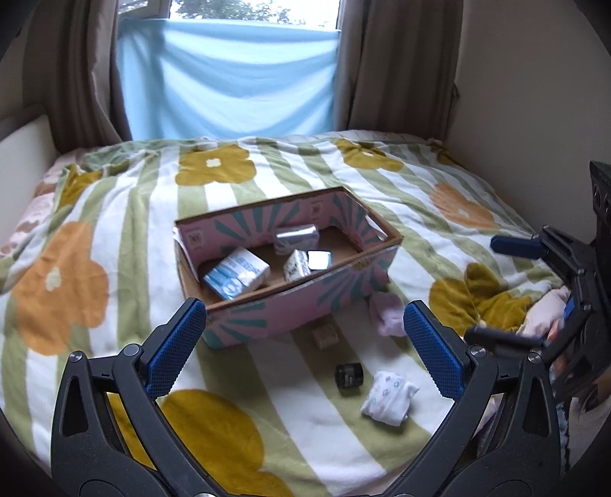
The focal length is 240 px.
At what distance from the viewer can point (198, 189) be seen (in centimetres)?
54.4

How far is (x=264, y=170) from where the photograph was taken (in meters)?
0.670

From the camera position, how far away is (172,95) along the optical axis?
819 mm

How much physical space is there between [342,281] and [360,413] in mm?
188

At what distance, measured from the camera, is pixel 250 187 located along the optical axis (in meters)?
0.579

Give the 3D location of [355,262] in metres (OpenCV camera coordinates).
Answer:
(0.063, 0.036, 0.300)

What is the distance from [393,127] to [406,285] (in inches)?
42.43

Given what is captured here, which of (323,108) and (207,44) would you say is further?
(323,108)

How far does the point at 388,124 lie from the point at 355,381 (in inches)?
49.45

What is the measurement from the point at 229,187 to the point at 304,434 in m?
0.542

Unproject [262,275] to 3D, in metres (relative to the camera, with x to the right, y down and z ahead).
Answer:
(-0.067, 0.063, 0.353)

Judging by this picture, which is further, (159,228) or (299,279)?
(159,228)

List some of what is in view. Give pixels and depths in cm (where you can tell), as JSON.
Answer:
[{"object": "folded white patterned cloth", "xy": [389, 398], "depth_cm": 22.0}, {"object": "pink cloth", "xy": [388, 313], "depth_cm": 31.8}, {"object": "clear case", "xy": [296, 237]}, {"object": "small patterned carton", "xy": [297, 264], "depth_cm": 35.8}, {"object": "open cardboard box", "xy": [298, 306], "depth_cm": 29.0}, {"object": "black jar", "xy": [348, 375], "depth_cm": 25.9}]

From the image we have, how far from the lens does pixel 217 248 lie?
38.0cm

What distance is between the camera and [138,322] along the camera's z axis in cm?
28.2

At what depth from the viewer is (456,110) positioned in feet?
3.453

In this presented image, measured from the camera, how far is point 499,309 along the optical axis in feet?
1.166

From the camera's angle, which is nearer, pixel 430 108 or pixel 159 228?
pixel 159 228
